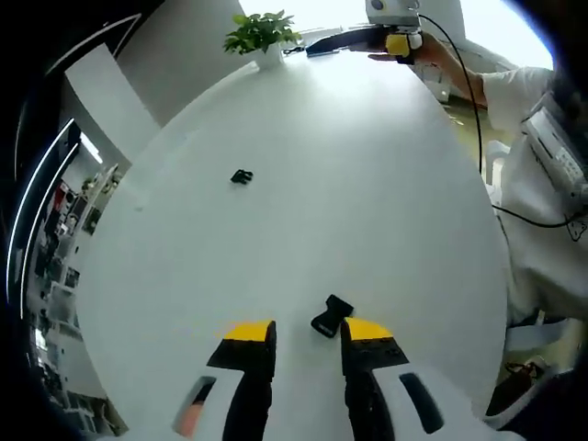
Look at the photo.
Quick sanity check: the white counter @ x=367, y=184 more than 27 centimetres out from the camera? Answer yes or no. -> no
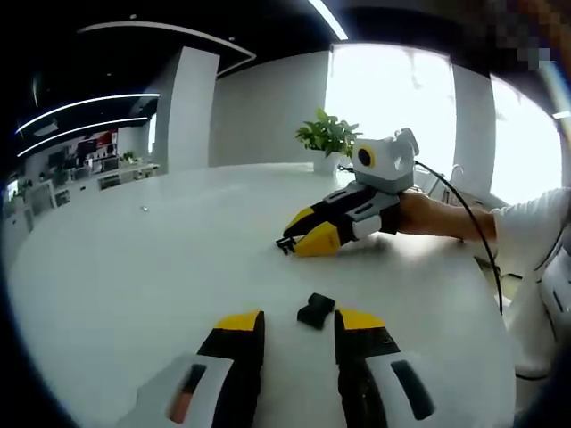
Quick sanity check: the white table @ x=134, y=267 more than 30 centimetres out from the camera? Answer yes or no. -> no
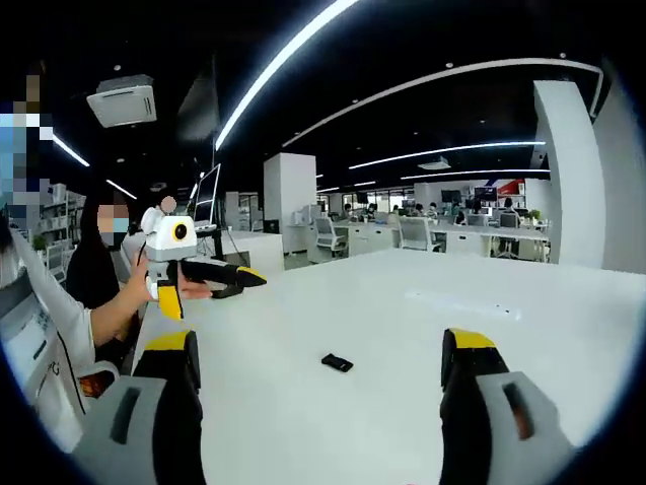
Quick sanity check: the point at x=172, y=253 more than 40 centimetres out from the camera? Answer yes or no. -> no
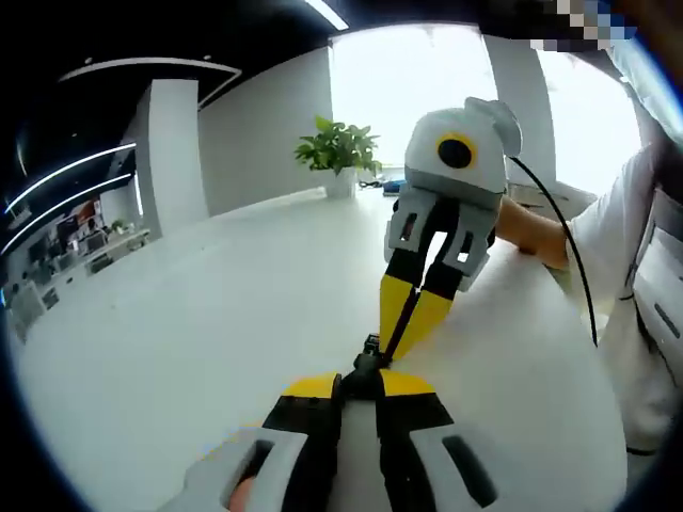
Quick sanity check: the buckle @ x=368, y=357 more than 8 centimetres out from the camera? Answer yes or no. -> yes
